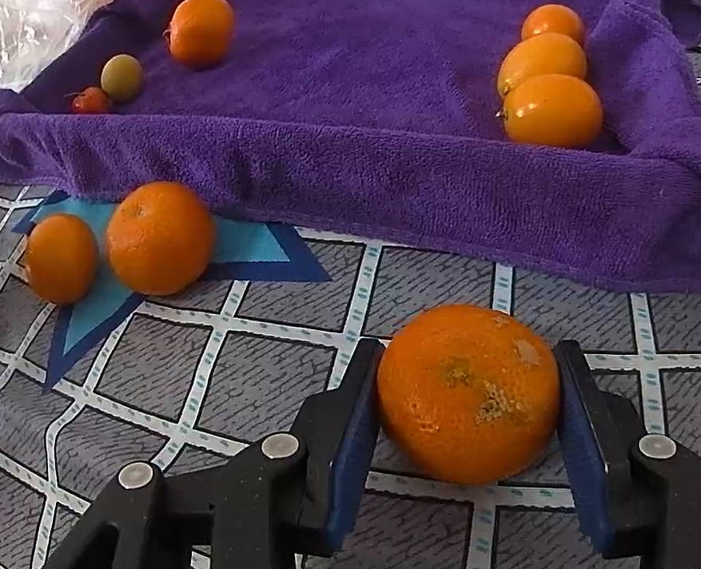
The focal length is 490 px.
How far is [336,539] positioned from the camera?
6.9 centimetres

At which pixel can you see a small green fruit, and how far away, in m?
(121, 77), 0.240 m

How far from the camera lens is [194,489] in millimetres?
76

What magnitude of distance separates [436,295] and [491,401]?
6.1 cm

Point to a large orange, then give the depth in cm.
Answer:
(469,395), 9.1 cm

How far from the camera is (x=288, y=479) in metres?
0.077

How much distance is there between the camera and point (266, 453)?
0.080 m

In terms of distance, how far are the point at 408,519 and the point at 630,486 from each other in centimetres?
6.0

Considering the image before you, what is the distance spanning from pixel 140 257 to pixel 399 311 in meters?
0.086

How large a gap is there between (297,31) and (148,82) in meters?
0.095

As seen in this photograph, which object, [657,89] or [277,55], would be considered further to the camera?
[277,55]

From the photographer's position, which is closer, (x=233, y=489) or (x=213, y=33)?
(x=233, y=489)

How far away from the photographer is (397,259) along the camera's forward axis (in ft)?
0.518

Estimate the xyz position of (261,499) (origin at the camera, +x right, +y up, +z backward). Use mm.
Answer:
(-15, -32, -69)

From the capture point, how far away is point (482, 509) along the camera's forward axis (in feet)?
0.353

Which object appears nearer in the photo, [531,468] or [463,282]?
[531,468]

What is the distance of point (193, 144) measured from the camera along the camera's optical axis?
0.540ft

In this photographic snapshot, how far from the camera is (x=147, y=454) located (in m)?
0.131

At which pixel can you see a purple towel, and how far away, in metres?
(380, 164), 0.142 metres

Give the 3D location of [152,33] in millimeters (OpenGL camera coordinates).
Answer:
(-149, 165, -294)
